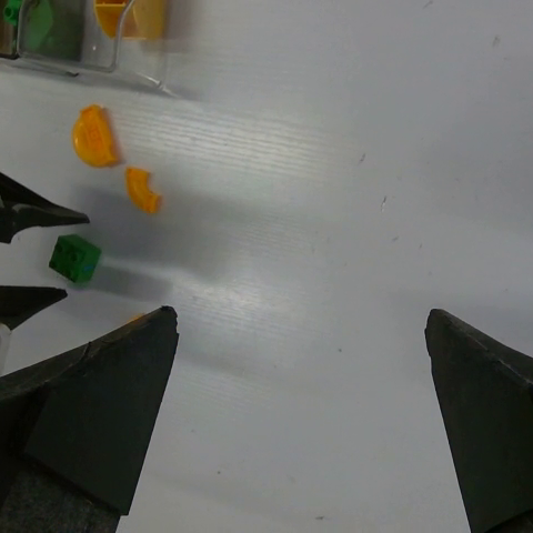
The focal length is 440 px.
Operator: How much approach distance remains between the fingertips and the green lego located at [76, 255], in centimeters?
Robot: 16.4 centimeters or so.
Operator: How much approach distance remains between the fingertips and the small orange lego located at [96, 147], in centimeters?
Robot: 23.0 centimeters or so.
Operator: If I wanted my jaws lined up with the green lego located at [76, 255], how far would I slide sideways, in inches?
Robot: Around 8.0 inches to the left.
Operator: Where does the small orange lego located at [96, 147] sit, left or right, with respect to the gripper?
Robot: Left, judging by the image.
